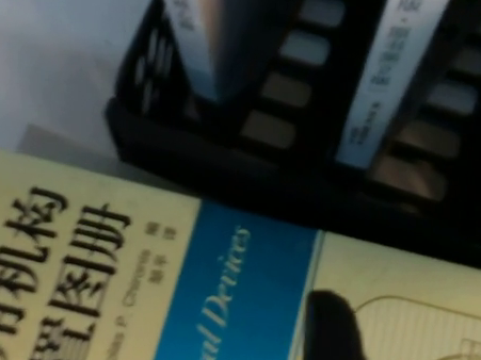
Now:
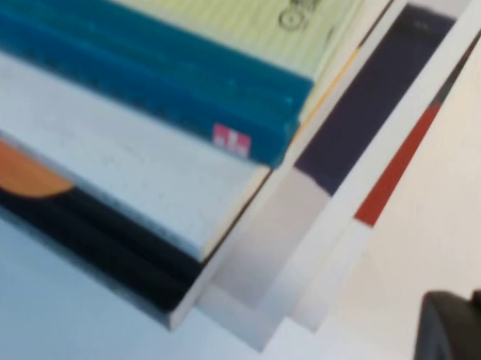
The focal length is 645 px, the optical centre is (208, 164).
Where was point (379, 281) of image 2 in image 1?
out of view
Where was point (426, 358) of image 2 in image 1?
on the gripper
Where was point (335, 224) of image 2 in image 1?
out of view
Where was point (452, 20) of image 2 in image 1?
out of view
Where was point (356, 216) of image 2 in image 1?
out of view
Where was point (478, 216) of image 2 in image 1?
out of view
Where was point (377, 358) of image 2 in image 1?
out of view
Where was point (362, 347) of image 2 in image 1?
out of view
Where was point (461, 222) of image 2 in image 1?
out of view
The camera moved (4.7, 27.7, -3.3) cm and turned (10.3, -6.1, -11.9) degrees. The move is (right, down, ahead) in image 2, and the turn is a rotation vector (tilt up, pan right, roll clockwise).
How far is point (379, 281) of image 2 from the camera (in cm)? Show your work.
Match in image 1: out of view, so can't triangulate
Depth ≈ 23.2 cm
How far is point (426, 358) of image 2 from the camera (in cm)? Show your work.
Match in image 1: it moves with the camera, so can't triangulate
Depth ≈ 11.2 cm
